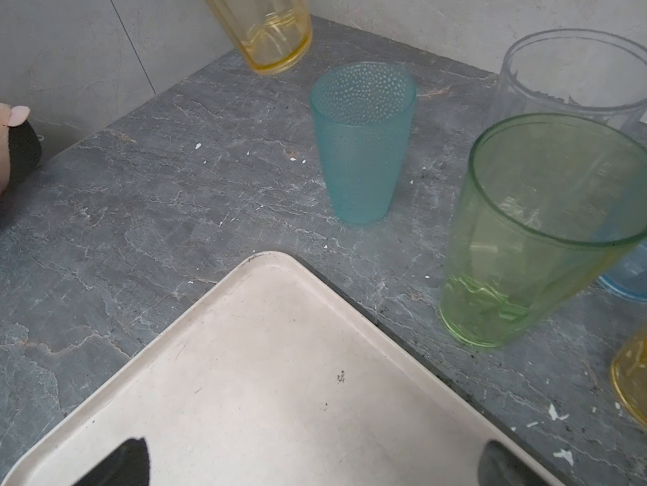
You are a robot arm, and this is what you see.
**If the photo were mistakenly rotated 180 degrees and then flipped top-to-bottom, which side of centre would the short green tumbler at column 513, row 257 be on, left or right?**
Left

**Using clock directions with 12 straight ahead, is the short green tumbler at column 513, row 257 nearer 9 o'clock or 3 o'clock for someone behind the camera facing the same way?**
3 o'clock

